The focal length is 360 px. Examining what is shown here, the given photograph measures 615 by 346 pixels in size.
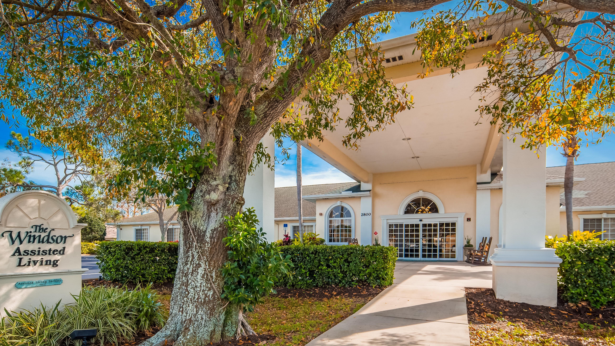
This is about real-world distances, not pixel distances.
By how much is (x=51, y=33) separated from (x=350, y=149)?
10.2 metres

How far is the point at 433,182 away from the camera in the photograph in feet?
58.0

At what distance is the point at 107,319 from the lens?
426cm

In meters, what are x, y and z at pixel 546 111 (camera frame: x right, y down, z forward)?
(3.63, -0.93, 5.64)

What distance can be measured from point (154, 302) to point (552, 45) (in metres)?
6.52

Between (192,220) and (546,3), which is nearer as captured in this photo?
(192,220)

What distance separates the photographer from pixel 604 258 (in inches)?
232

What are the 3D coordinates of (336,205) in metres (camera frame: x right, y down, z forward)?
(1.57, 1.81, 19.73)

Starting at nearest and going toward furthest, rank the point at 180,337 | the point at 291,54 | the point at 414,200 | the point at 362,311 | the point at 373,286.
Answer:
the point at 180,337
the point at 291,54
the point at 362,311
the point at 373,286
the point at 414,200

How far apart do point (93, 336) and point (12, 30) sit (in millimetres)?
3478

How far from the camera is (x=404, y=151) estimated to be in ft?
46.4

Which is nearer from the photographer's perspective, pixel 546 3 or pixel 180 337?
pixel 180 337

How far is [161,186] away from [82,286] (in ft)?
18.2

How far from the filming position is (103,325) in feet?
13.8

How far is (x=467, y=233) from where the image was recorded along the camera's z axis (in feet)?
54.9

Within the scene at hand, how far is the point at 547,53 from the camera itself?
15.7ft

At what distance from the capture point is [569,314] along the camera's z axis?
580cm

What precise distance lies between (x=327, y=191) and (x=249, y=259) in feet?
57.7

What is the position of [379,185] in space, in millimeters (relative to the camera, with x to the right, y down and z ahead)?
(3742, 657, 18895)

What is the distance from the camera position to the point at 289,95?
4.56m

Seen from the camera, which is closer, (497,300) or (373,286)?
(497,300)

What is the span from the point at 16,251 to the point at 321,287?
18.3 feet

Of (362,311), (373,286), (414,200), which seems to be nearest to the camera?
(362,311)
